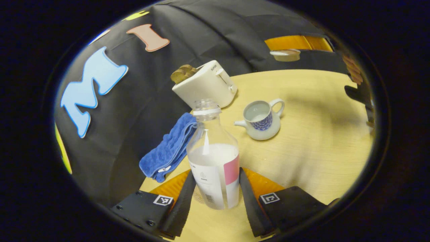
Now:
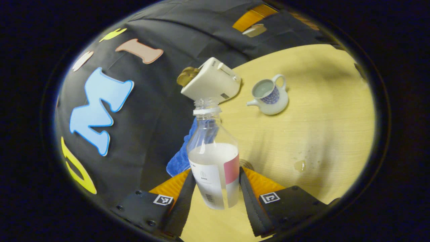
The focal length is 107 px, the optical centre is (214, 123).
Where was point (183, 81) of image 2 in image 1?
[177, 78]
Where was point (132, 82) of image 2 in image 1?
[126, 68]
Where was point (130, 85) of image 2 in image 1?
[123, 70]
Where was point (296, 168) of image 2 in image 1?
hidden
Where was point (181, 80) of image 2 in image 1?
[175, 76]
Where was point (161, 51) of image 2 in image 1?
[167, 41]
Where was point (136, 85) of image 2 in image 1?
[129, 72]
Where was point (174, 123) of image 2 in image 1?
[156, 120]
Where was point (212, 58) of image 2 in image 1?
[214, 61]
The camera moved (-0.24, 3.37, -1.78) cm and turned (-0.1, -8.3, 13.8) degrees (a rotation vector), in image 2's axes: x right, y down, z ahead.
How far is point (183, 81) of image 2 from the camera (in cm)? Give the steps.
In image 1: (177, 78)
Lens distortion: too large to triangulate
Depth by eye ≈ 36.1 cm
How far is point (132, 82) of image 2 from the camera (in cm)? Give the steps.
In image 1: (126, 68)
Lens distortion: too large to triangulate
Depth by eye ≈ 33.5 cm
